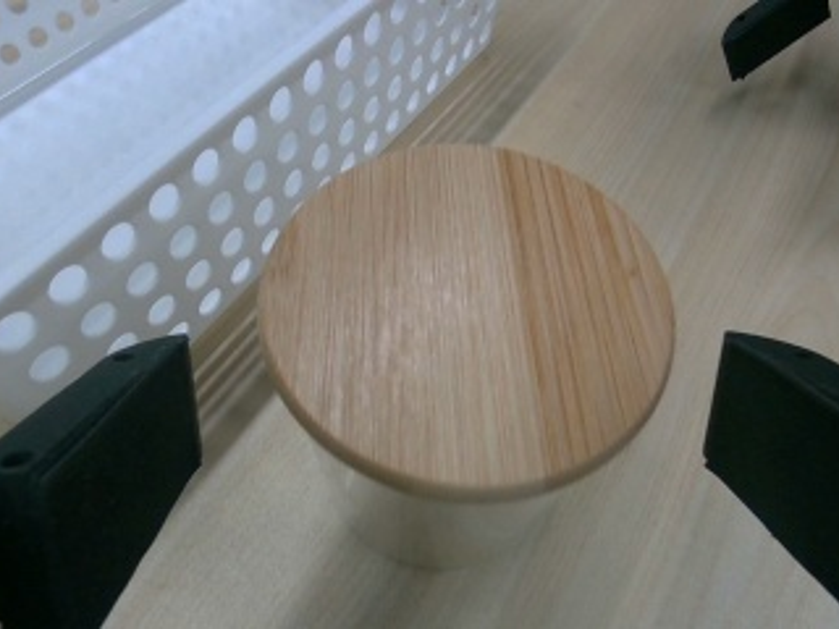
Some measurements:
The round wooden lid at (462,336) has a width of 6.6 cm.
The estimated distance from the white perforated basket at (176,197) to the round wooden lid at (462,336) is 8.5 cm.
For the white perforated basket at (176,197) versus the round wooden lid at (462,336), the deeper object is the white perforated basket.
